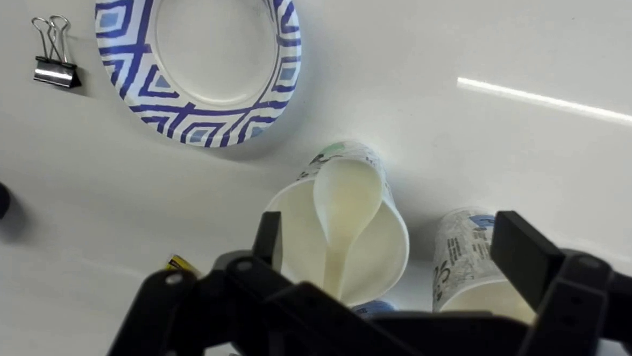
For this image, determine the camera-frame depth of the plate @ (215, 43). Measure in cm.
30.3 cm.

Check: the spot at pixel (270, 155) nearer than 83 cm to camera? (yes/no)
Yes.

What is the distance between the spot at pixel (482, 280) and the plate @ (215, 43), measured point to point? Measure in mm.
249 mm.

